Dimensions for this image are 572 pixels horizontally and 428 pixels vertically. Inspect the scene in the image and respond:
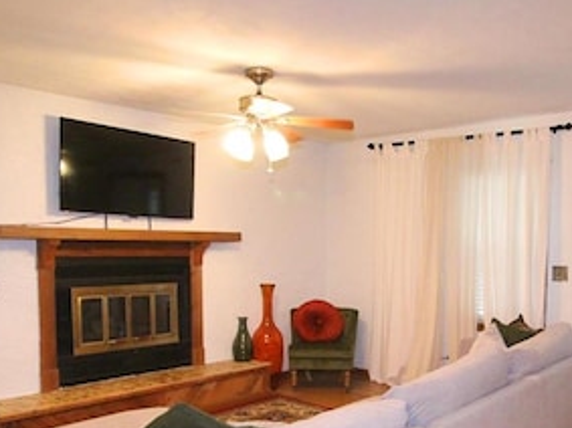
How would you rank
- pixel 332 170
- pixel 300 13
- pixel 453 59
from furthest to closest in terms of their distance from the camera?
pixel 332 170 > pixel 453 59 > pixel 300 13

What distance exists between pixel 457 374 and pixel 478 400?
189mm

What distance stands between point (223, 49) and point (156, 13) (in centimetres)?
54

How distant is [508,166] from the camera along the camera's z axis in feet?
16.2

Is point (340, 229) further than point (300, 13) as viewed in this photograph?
Yes

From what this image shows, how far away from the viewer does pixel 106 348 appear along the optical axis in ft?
15.3

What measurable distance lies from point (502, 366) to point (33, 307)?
3.22m

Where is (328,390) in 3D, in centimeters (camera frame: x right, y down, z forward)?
(40, 165, 539)

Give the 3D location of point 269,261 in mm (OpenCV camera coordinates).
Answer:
(-137, 489, 5907)

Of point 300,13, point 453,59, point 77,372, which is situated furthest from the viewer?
point 77,372

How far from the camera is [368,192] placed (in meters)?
6.06

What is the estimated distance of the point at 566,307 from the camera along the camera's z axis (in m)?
4.61

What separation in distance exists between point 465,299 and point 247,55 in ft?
9.55

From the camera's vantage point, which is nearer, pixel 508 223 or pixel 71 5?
pixel 71 5

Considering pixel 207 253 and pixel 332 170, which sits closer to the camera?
pixel 207 253

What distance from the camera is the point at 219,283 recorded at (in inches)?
216

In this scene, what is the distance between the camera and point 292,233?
6.13m

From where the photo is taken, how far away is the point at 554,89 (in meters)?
4.08

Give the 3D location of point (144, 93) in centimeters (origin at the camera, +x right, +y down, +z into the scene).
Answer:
(-97, -81, 452)

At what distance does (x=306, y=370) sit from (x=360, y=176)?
203 cm

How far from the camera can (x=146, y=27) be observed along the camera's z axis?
317 cm

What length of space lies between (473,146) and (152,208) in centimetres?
275

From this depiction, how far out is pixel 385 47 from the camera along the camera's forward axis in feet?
10.9
